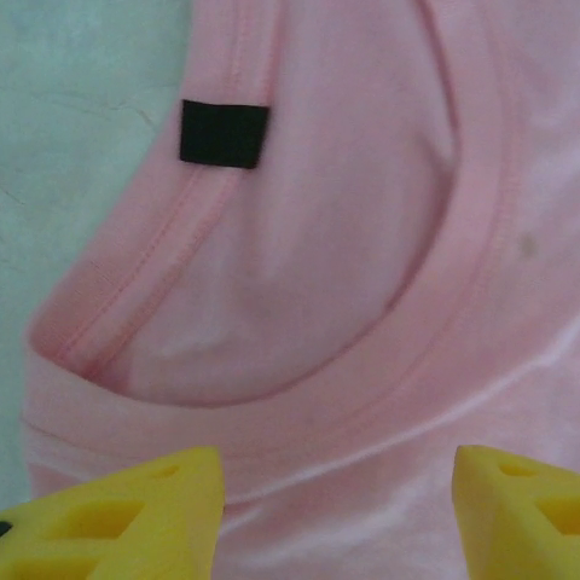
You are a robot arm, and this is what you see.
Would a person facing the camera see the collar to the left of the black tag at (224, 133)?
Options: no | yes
yes
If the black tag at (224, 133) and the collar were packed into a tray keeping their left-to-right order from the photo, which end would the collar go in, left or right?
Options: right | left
right
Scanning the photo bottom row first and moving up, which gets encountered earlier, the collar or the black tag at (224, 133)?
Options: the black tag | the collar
the collar
